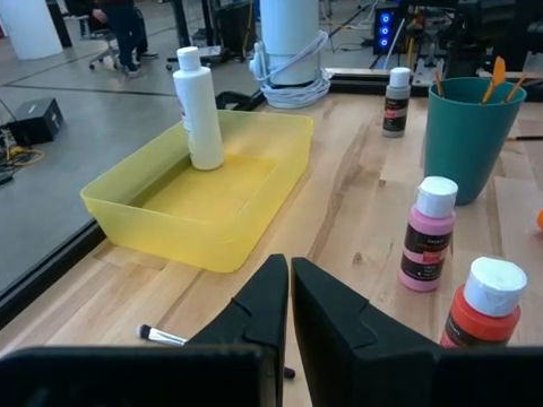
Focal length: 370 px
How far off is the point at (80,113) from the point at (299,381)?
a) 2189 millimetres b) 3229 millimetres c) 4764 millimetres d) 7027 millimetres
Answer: b)
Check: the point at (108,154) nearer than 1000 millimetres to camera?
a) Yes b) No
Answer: b)
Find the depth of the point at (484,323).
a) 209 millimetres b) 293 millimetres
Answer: a)
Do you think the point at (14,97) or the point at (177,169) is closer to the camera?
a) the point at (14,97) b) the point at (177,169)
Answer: b)
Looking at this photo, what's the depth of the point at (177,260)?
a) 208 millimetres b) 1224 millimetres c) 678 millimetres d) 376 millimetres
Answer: d)
